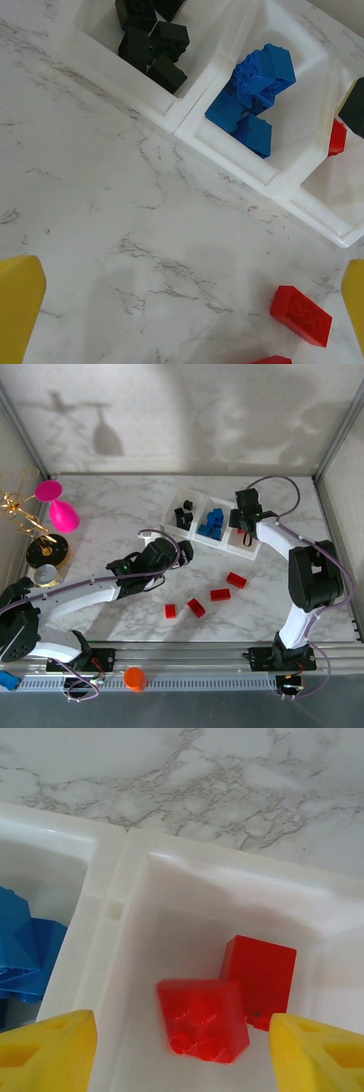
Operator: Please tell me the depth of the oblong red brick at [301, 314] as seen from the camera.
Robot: 284 mm
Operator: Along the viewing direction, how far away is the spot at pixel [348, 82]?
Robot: 346 mm
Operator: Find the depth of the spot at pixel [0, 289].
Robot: 77 mm
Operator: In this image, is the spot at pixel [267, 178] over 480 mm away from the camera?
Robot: nope
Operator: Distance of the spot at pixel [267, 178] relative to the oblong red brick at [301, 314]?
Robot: 137 mm
